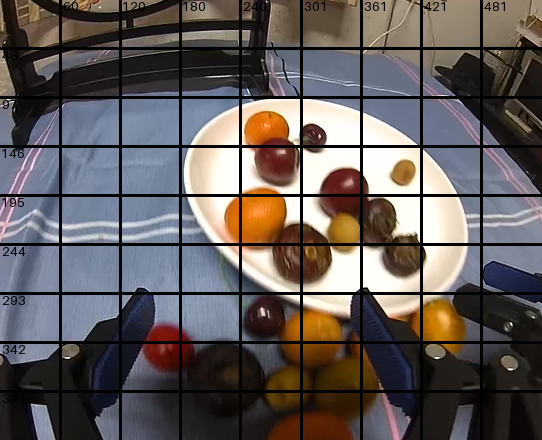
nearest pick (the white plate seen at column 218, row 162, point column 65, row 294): point column 65, row 294
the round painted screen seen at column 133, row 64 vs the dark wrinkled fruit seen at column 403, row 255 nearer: dark wrinkled fruit
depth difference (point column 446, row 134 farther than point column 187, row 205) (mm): 158
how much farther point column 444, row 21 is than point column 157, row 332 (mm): 747
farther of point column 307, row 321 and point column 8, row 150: point column 8, row 150
